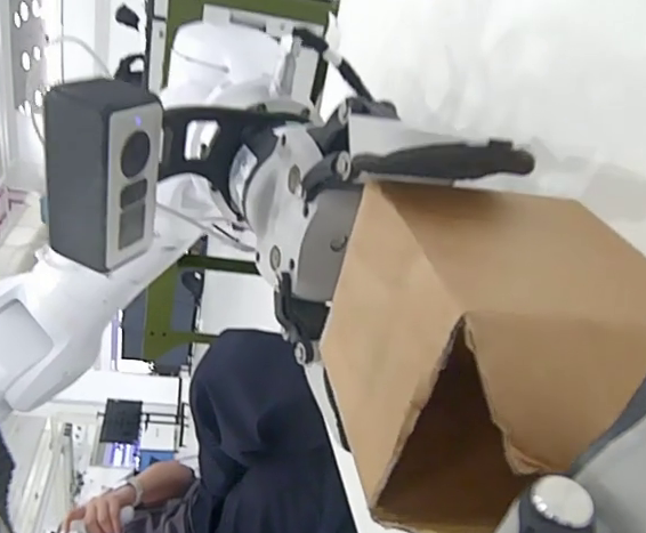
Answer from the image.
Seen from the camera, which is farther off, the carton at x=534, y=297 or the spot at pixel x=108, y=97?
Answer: spot at pixel x=108, y=97
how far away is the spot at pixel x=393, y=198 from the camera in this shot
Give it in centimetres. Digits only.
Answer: 17.2
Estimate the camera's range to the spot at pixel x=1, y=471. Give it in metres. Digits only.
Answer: 0.092
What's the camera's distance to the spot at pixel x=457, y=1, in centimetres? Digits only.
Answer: 31.7
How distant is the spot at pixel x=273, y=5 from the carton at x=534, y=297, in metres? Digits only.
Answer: 0.790
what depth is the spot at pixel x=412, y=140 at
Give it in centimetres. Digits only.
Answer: 18.2
